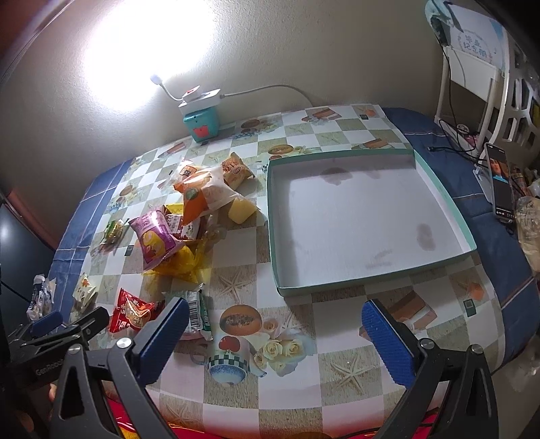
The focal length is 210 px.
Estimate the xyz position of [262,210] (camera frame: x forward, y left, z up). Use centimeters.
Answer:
(33.3, 1.8, 4.4)

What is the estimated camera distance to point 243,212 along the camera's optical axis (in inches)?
12.10

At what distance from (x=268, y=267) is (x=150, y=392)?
0.836 feet

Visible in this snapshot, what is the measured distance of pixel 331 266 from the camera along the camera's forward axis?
0.846 feet

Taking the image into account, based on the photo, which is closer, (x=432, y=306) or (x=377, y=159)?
(x=432, y=306)

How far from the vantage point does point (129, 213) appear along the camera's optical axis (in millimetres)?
410

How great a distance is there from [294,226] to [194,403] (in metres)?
0.281

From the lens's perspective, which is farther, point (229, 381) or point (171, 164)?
point (171, 164)

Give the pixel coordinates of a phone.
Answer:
(501, 182)

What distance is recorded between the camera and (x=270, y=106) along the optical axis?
51.5 centimetres

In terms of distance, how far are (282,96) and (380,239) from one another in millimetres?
477

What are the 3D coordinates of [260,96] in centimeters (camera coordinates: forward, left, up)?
(48.8, 3.8, 39.8)

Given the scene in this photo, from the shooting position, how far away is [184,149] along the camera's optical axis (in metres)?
0.519

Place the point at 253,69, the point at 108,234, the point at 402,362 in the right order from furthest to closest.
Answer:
the point at 253,69, the point at 108,234, the point at 402,362

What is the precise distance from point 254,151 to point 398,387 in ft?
1.604

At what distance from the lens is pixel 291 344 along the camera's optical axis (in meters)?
0.214

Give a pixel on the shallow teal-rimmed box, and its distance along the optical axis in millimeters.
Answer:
(442, 196), 265 millimeters

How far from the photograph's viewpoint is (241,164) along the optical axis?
361 mm

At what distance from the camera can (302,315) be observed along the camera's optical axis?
0.762 feet
